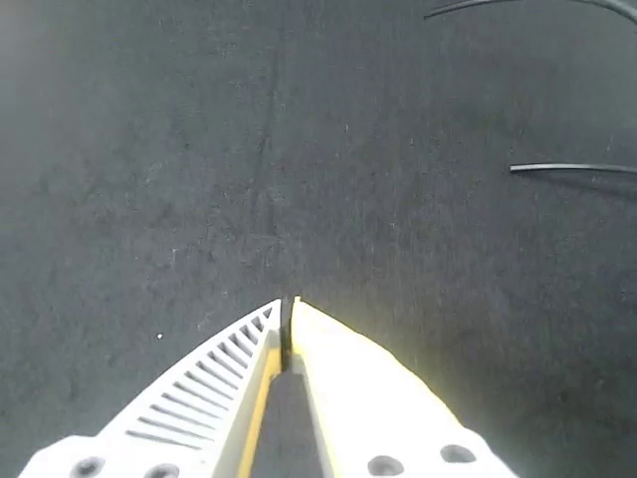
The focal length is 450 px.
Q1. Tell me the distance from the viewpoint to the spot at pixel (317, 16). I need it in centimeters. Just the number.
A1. 39.6

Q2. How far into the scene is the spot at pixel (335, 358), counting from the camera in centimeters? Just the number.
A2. 10.4

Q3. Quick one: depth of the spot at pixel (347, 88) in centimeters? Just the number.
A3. 33.6

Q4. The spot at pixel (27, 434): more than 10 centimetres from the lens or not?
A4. Yes

